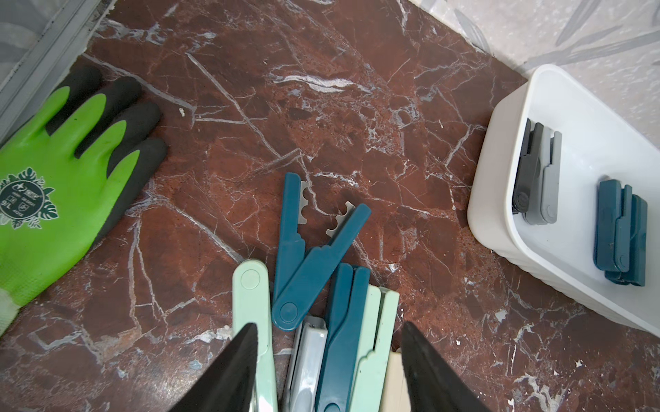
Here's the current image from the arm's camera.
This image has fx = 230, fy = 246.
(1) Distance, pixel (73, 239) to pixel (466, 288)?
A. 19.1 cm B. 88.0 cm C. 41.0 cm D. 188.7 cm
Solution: C. 41.0 cm
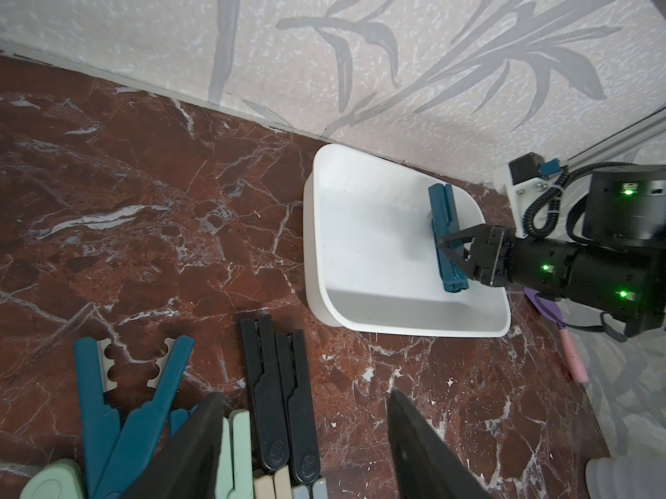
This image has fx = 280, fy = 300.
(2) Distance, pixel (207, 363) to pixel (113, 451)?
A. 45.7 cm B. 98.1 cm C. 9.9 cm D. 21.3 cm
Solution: C. 9.9 cm
